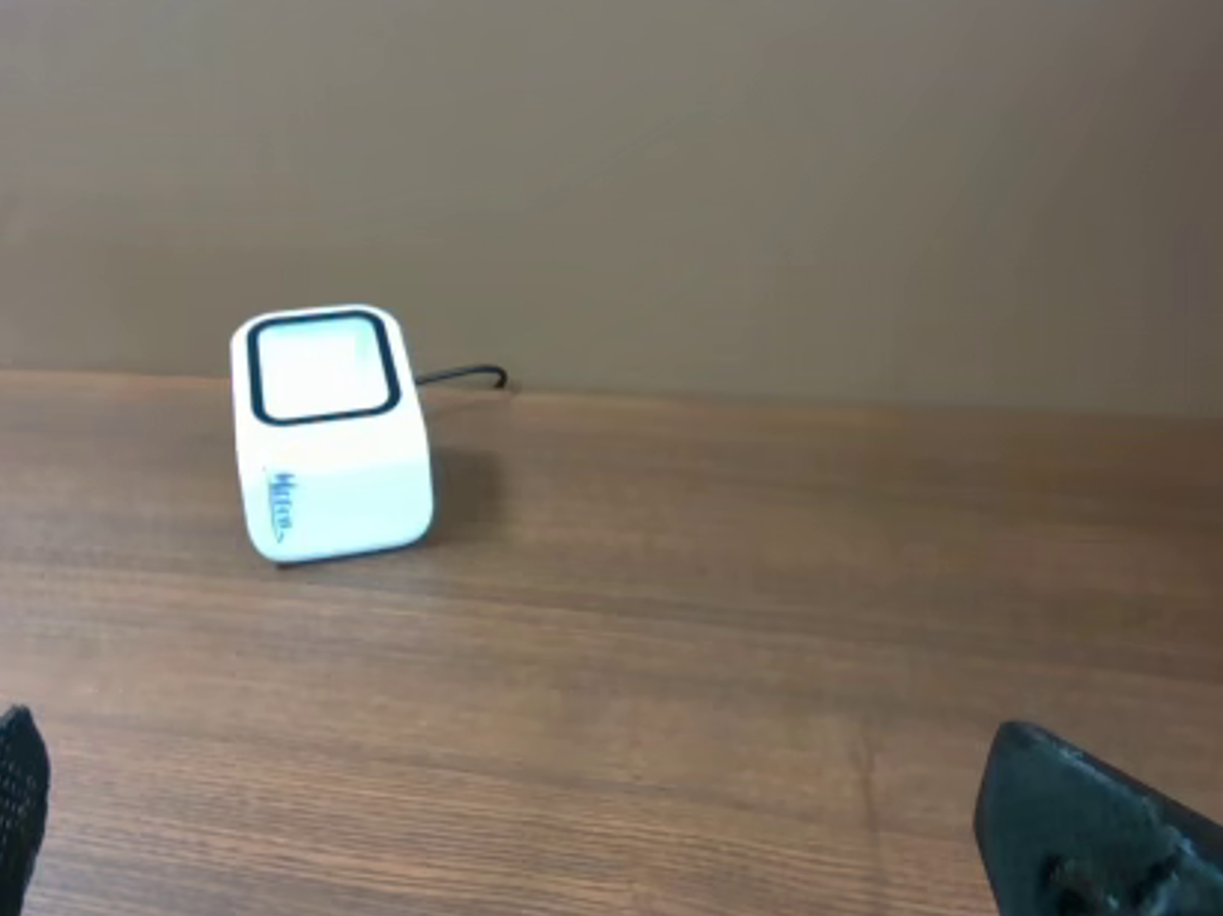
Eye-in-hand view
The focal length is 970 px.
Can you tell whether the white scanner is broader than 4.9 centimeters? (yes/no)
Answer:
yes
